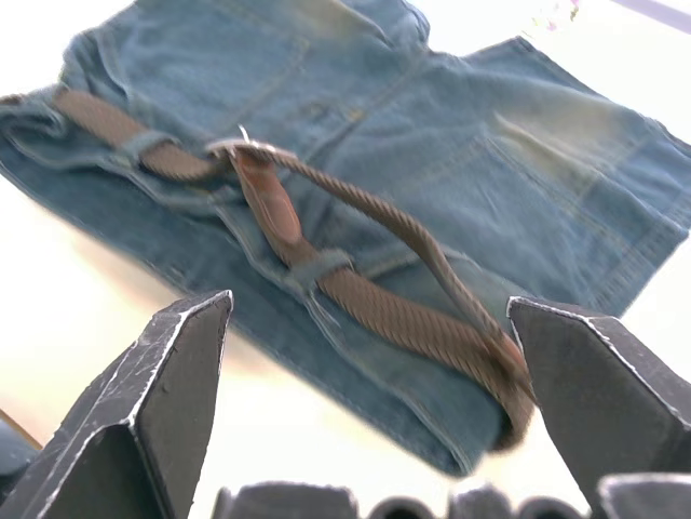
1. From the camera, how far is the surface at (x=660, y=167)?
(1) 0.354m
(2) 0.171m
(1) 0.354m
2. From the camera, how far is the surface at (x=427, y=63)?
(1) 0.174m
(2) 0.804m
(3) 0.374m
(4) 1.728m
(3) 0.374m
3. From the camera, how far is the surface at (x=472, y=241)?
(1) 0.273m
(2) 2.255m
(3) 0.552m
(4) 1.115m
(1) 0.273m
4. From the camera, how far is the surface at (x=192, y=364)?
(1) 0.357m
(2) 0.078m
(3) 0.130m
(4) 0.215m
(2) 0.078m
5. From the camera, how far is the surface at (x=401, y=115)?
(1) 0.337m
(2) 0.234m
(1) 0.337m
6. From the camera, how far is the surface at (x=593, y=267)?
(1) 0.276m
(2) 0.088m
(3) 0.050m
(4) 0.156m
(1) 0.276m
